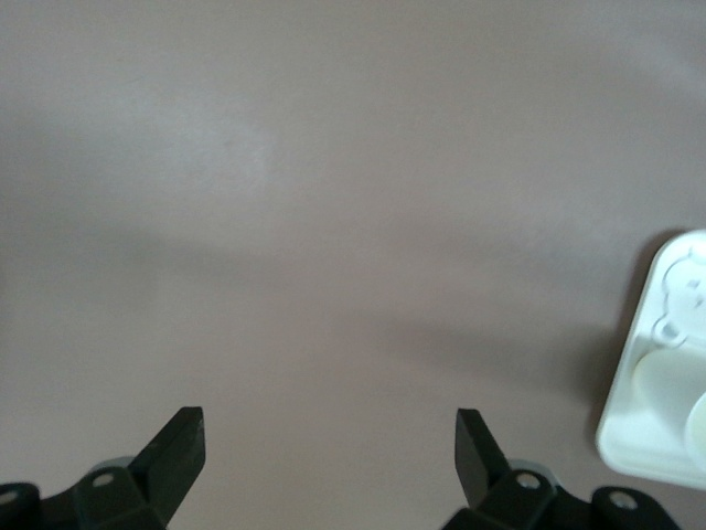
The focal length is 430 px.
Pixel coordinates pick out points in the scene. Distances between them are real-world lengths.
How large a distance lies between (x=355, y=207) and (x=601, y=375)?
267mm

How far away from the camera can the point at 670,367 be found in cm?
34.6

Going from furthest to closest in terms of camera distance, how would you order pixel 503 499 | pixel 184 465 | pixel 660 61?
pixel 660 61 → pixel 184 465 → pixel 503 499

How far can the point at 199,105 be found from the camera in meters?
0.356

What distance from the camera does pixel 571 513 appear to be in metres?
0.100

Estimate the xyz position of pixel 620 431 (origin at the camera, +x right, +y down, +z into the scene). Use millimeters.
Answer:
(237, 145, 381)

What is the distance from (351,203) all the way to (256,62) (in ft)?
0.455

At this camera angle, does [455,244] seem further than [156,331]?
No

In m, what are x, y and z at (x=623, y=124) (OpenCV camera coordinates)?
(0.217, -0.118, 0.344)

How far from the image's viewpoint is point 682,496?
0.397 m

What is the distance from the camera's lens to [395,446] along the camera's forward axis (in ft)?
1.312

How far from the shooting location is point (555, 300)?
371 mm

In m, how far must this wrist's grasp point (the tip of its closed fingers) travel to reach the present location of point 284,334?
0.228

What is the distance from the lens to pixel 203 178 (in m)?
0.366

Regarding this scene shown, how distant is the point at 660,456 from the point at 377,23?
1.474 ft

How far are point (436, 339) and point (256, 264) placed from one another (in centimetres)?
17.2

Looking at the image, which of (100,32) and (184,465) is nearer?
(184,465)

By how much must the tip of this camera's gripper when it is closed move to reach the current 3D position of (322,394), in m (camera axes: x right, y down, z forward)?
(-0.021, 0.053, 0.230)

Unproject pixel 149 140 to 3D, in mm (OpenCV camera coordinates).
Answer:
(-176, -110, 362)

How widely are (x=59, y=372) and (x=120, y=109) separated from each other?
251 millimetres

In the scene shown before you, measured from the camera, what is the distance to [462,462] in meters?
0.139

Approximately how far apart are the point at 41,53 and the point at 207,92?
143 millimetres

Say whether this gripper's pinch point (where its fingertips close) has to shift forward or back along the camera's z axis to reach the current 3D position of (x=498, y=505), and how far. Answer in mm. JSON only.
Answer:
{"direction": "back", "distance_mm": 67}

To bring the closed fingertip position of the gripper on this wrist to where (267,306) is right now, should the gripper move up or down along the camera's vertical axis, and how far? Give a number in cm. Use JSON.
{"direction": "up", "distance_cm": 3.0}

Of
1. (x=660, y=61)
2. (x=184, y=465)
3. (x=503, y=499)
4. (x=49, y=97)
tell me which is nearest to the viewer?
(x=503, y=499)

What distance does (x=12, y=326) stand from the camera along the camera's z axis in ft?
1.298

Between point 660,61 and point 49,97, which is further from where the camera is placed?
point 49,97
